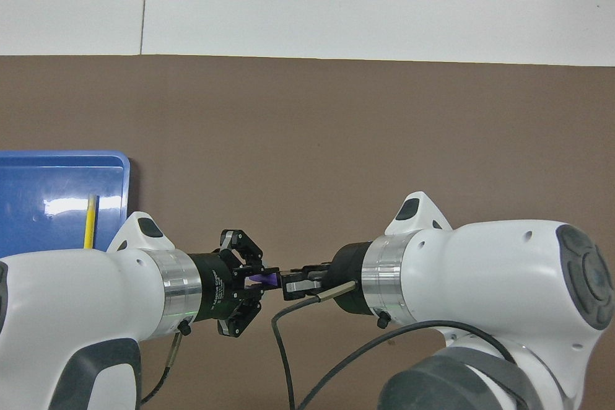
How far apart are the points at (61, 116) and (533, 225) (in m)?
0.956
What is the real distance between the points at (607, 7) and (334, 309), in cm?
91.9
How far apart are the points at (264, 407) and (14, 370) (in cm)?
59.7
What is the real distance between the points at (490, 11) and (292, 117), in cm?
51.6
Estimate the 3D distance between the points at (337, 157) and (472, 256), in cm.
62.2
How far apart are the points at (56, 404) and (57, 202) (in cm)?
69.3
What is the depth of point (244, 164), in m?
0.898
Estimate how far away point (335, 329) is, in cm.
84.9
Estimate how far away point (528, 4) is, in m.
0.966
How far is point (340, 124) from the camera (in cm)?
92.1
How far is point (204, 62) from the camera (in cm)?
92.9
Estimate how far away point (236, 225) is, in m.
0.882
